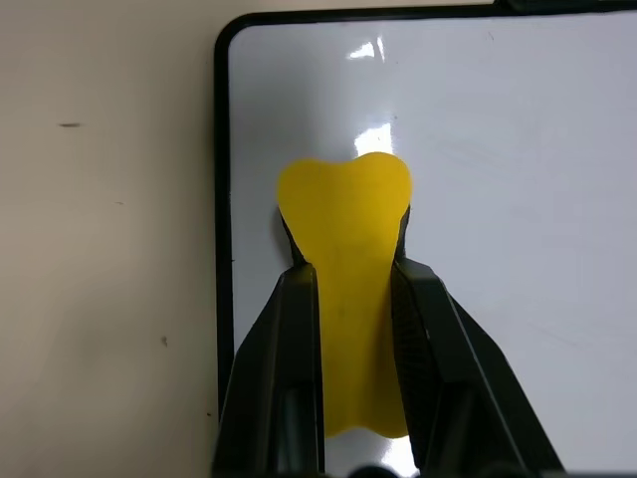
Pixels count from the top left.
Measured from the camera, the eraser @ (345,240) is 95 millimetres away.
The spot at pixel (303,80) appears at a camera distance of 121 millimetres.
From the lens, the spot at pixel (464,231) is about 116 millimetres away.
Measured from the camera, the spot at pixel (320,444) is 67 millimetres away.
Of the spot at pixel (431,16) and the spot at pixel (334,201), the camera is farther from the spot at pixel (431,16).
